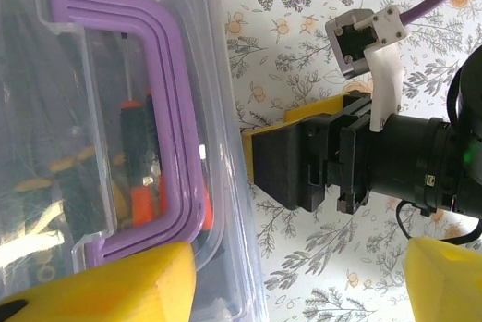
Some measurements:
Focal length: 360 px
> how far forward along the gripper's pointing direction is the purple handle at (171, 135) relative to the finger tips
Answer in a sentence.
The purple handle at (171, 135) is 8.0 cm ahead.
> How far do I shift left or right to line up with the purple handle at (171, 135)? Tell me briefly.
Probably 6.0 cm left.
